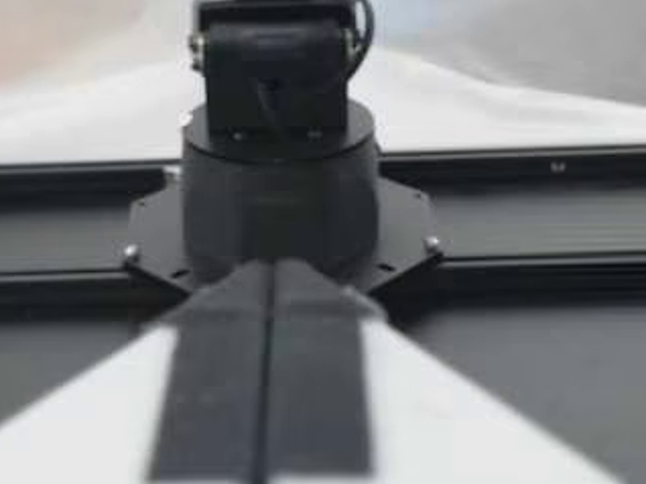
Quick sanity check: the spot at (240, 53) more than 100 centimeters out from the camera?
Nope
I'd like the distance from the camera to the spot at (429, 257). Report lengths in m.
0.783 meters
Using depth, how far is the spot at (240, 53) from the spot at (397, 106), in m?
0.336 meters
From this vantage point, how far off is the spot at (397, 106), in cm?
102.7 centimeters
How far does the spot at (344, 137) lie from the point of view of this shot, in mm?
737 millimeters
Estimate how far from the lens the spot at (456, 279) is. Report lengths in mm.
796 millimeters
